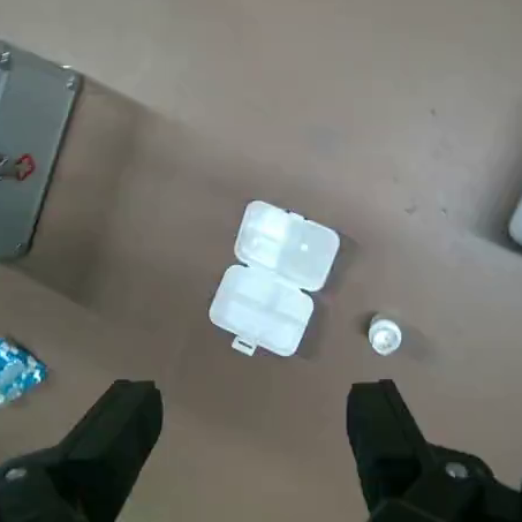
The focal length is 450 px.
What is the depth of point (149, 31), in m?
0.520
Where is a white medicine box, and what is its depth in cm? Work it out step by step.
Pixel: (286, 250)
Edge pixels: (246, 354), (297, 214)
Apparent span = sqrt((297 - 246)**2 + (354 - 214)**2) = 149 px
Real span ~ 16.5 cm
Distance = focal length * real span / apparent span = 450 * 16.5 / 149 = 49.8 cm
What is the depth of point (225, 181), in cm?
52.1
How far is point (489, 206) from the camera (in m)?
0.464
